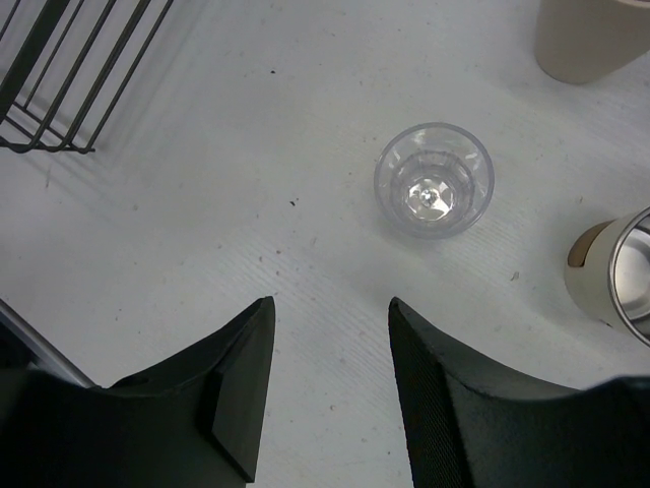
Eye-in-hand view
If the gripper must move toward the small tan-lined cup at (607, 263), should it shift right or left in this view?
[A] left
[B] right

B

To look directly at the small tan-lined cup at (607, 263), should a person facing the camera head-on turn left or right?
[A] right
[B] left

B

To move the beige tumbler at (587, 38) farther from the frame's centre, would a left or right pan of the camera help?
[A] right
[B] left

B

